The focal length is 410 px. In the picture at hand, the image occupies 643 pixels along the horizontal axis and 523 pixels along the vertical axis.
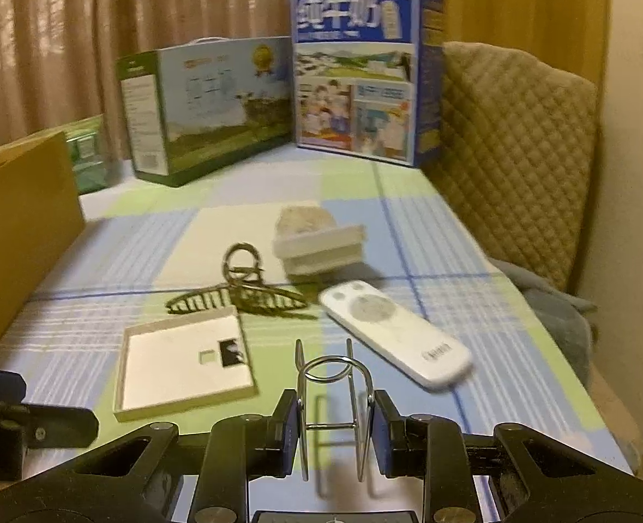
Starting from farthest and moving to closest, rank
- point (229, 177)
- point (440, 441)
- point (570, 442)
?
point (229, 177) > point (570, 442) > point (440, 441)

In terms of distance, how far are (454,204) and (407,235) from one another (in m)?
0.355

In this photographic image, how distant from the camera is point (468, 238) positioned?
396mm

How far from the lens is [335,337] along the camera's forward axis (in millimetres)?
276

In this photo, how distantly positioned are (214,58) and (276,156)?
0.639 ft

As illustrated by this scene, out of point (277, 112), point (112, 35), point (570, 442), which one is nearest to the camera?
point (570, 442)

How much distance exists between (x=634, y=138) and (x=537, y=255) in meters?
0.333

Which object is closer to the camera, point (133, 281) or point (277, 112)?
point (133, 281)

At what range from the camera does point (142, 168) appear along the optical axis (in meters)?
0.588

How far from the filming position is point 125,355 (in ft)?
0.861

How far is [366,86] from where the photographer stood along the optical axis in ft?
1.869

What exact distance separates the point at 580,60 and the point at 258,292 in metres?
0.804

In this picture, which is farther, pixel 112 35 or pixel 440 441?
pixel 112 35

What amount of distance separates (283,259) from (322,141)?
1.343 ft

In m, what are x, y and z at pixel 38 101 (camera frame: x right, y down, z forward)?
(-1.197, -0.711, 1.330)

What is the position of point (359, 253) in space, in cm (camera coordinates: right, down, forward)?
(2.8, -0.6, 30.4)

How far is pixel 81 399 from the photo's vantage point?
22.5cm

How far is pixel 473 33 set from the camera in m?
0.628

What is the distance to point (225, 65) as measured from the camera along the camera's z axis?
21.93 inches

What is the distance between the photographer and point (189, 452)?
0.082 meters

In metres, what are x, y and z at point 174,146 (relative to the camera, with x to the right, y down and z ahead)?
(-0.206, -0.165, 0.533)

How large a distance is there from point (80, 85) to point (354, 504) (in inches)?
68.98
